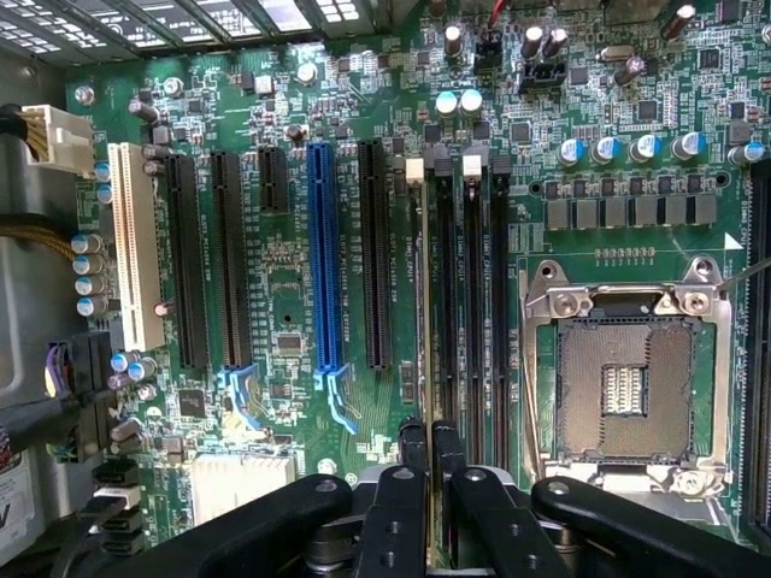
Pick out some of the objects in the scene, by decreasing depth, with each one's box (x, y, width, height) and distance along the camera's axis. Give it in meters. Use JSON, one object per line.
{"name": "black cable connector", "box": [51, 496, 77, 82], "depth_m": 0.205}
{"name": "white power connector", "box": [22, 105, 73, 73], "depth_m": 0.192}
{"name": "green motherboard", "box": [67, 0, 704, 543], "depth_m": 0.184}

